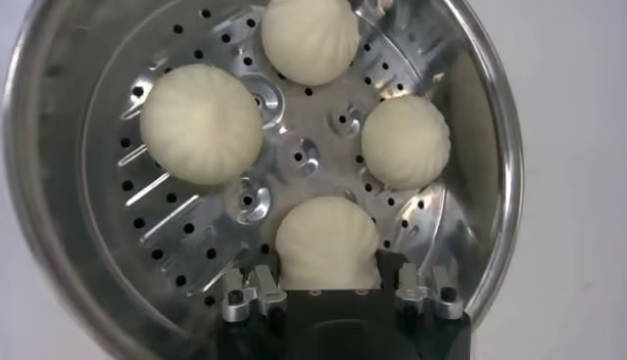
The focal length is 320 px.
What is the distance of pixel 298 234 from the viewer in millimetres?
231

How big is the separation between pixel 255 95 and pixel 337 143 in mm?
73

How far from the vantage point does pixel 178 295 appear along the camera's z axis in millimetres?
205

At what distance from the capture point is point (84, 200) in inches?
7.32

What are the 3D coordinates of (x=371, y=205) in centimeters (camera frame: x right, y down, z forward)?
(4.5, 1.6, 26.1)

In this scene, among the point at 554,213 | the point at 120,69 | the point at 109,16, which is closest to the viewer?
the point at 109,16

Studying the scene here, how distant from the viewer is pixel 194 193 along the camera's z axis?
8.62 inches

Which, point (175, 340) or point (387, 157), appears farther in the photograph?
point (387, 157)

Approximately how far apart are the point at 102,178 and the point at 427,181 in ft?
0.726

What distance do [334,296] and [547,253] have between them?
293 millimetres

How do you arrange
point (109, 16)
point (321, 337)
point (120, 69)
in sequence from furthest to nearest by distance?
point (120, 69) > point (109, 16) > point (321, 337)

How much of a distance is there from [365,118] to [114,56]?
0.184 m

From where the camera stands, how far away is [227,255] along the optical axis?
0.221 metres

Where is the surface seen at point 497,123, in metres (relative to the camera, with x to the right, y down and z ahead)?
(0.135, -0.047, 0.240)

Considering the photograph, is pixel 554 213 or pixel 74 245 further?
pixel 554 213

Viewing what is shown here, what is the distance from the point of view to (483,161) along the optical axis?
24.8 centimetres

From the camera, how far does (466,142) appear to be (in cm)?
26.1

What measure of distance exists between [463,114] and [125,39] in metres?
0.253

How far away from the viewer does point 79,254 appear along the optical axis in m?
0.156

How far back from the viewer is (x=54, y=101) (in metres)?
0.159

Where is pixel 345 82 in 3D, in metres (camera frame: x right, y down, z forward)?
(0.024, -0.086, 0.268)

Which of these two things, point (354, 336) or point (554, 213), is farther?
point (554, 213)

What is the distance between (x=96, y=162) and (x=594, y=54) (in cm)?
49.5
